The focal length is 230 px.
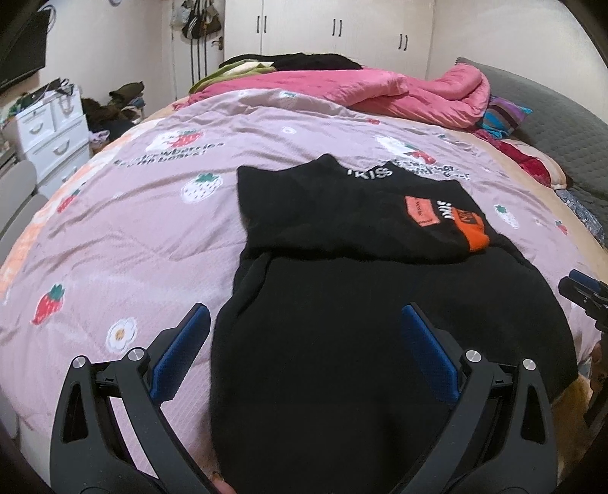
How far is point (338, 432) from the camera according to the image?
110 mm

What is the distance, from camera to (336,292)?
19.1 centimetres

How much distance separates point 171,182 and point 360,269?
11.90 inches

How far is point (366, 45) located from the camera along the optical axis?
6.020ft

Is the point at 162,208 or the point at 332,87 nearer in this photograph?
the point at 162,208

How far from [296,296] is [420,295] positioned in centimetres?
11.2

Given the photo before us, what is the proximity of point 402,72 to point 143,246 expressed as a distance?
305.9 centimetres

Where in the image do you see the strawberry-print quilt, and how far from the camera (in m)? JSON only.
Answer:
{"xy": [133, 236], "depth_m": 0.234}

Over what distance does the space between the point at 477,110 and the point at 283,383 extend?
5.349 ft

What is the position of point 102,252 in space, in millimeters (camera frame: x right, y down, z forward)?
(-249, 12, 210)

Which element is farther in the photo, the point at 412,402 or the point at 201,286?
the point at 201,286

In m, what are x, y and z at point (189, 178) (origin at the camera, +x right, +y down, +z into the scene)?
(-0.181, -0.100, 0.329)

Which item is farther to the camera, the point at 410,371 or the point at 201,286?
the point at 201,286

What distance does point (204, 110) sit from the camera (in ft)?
1.861

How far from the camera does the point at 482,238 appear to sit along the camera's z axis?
10.06 inches

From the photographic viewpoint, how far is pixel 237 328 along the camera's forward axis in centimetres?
14.7

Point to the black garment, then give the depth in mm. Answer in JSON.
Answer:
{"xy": [380, 342], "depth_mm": 156}

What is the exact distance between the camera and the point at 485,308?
177 millimetres

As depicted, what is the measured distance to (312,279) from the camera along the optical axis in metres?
0.204
